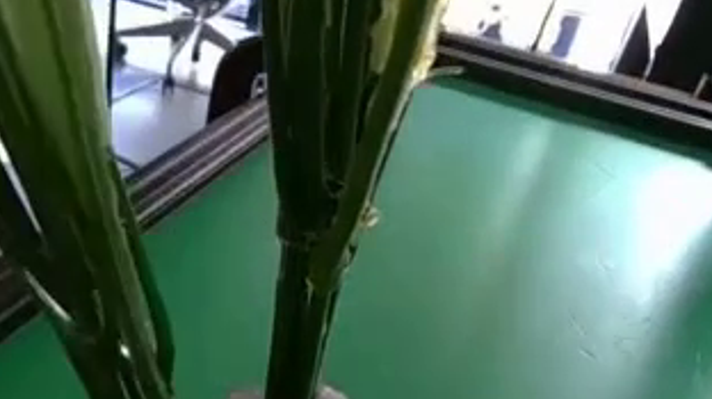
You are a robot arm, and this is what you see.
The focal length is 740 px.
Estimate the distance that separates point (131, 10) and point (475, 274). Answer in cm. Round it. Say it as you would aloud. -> three hundred eleven centimetres
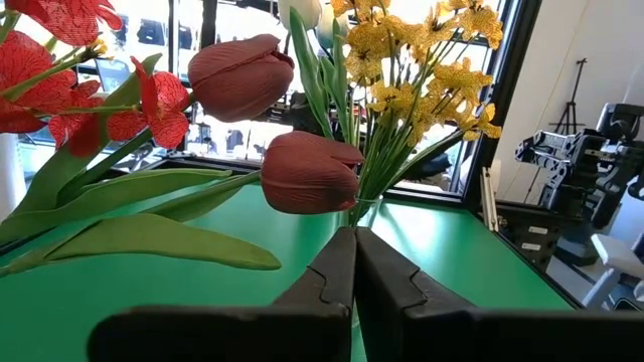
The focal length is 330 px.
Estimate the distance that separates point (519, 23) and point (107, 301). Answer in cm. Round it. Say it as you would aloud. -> eighty-eight centimetres
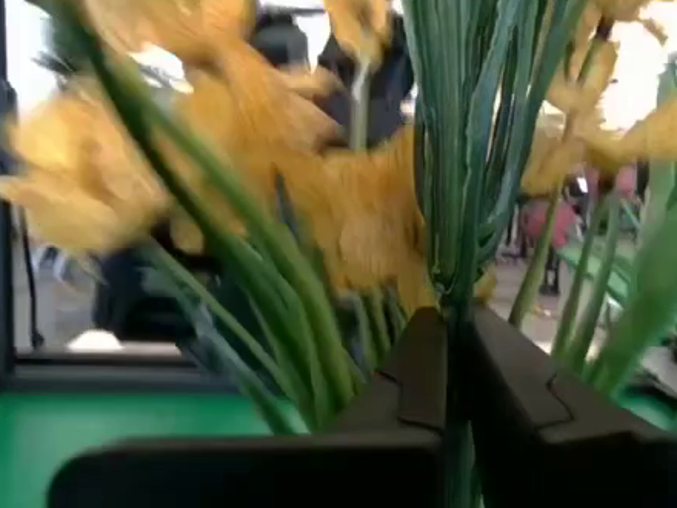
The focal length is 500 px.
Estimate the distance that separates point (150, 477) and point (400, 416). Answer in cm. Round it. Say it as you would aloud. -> three centimetres
